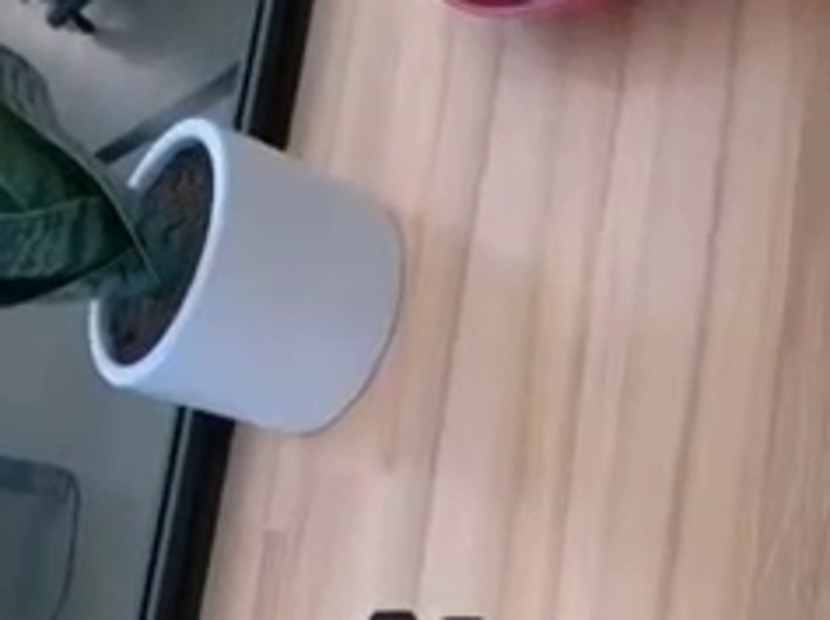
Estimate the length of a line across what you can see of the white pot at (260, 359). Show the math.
Real span ≈ 8.8 cm
Opposite edges: (209, 412), (292, 163)
Apparent span = √((292 − 209)² + (412 − 163)²) = 262 px
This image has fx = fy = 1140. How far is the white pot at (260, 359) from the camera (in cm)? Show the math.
Depth = focal length × real span / apparent span = 1140 × 8.8 / 262 = 38.3 cm
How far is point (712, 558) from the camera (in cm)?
26.6
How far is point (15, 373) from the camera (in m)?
3.154
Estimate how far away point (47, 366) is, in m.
2.994
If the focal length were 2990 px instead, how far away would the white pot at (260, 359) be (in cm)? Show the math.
Depth = focal length × real span / apparent span = 2990 × 8.8 / 262 = 100.4 cm
